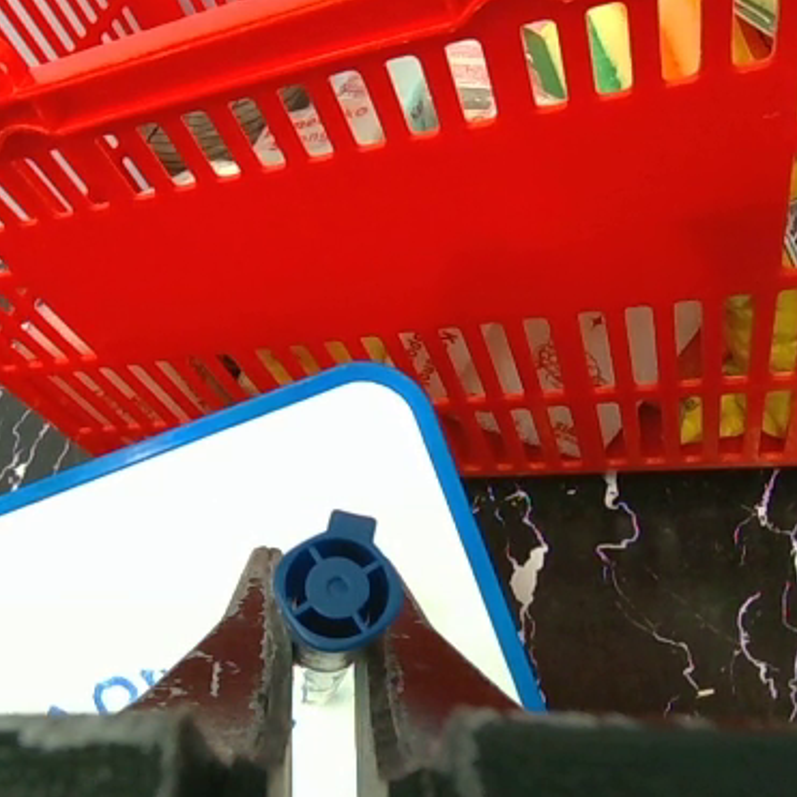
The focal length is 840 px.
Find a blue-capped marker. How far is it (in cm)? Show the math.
Pixel: (338, 585)
Endpoints: (285, 617), (399, 588)
Span in pixels = √((399 - 285)² + (617 - 588)²) = 118 px
Real span ≈ 1.5 cm
Depth = focal length × real span / span in pixels = 840 × 1.5 / 118 = 10.7 cm
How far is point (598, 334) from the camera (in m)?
0.30
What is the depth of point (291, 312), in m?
0.30
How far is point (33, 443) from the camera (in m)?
0.54
